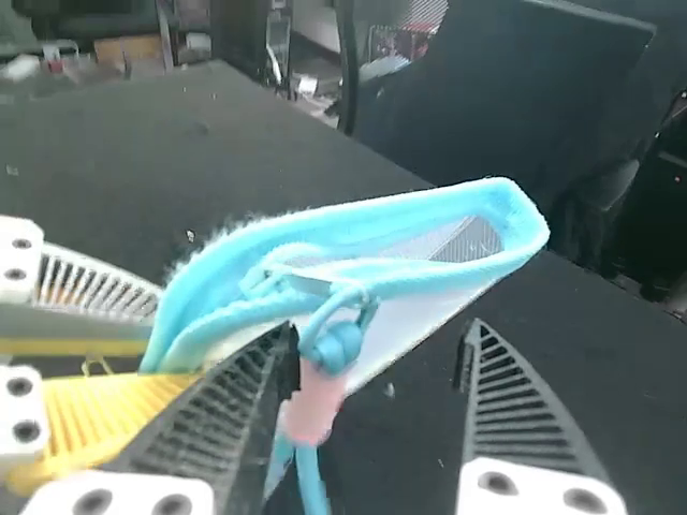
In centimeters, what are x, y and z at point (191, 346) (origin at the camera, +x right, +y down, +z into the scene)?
(-4.5, 2.9, 15.0)

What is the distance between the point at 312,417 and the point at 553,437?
7.1 centimetres

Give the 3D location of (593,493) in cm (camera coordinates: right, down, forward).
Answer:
(4.1, 3.8, 7.7)

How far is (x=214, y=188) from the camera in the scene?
0.464m

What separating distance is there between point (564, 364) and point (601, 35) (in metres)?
0.390

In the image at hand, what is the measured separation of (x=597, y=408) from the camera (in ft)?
1.124

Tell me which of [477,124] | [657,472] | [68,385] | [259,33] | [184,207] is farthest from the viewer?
[259,33]

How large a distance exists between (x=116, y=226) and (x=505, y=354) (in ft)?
1.230

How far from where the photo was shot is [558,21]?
56.2cm

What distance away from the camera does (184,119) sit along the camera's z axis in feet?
1.802

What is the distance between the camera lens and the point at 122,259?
38.5 cm

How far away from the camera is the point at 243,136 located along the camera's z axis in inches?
21.19

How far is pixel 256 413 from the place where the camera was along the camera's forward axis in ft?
0.325

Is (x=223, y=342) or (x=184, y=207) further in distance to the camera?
(x=184, y=207)

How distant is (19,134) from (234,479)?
527 millimetres

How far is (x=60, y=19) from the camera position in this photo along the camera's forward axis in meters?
1.650

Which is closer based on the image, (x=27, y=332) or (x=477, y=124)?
(x=27, y=332)
